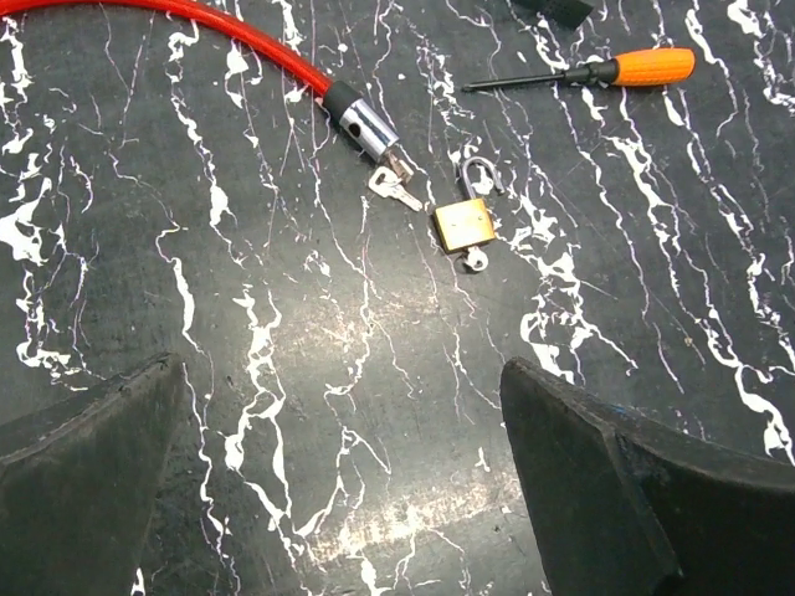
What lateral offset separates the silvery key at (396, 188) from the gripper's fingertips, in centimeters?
right: 3.7
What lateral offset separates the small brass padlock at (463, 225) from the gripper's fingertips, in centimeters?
right: 8.3
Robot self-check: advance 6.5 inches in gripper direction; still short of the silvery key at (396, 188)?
Yes.
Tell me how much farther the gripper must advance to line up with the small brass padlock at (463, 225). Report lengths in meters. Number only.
0.198
